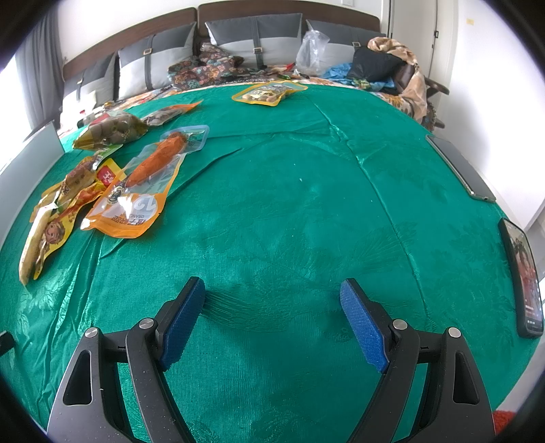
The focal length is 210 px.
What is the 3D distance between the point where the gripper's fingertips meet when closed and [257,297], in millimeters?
18

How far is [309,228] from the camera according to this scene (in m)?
0.146

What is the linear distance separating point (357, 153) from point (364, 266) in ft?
0.481

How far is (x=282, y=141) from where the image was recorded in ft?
0.755

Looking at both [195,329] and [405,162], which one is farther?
[405,162]

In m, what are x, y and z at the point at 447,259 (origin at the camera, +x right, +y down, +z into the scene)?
(0.146, 0.029, 0.123)

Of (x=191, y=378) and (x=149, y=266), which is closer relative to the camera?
(x=191, y=378)

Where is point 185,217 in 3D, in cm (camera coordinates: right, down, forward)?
(-6.6, -0.5, 15.4)

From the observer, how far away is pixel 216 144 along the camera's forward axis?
9.02 inches

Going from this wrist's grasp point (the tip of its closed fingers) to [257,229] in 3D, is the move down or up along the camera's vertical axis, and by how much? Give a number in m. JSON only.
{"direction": "up", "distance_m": 0.032}

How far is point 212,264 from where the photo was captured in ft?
0.419

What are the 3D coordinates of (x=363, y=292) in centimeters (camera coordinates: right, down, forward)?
(4.7, 3.5, 9.4)

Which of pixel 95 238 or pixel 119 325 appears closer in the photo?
pixel 119 325

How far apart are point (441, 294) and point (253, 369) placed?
0.135 metres

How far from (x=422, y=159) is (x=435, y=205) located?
9.9 cm

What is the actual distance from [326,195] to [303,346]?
119 millimetres

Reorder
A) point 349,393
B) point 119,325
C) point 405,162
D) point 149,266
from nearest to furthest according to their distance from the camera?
point 349,393, point 119,325, point 149,266, point 405,162

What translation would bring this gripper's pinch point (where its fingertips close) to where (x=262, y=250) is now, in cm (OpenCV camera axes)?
(-0.6, -1.9, 0.6)

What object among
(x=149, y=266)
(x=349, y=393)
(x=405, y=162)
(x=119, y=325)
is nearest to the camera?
(x=349, y=393)

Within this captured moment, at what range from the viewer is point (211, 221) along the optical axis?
15.1cm

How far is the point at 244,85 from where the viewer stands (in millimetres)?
461

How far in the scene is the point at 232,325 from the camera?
0.338 ft

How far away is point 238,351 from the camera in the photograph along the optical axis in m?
0.093

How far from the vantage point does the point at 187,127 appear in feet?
0.767

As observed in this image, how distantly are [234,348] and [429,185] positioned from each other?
0.801 ft

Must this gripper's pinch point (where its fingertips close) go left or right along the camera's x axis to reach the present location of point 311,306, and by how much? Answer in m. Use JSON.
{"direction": "right", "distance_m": 0.023}

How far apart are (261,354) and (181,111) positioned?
380 mm
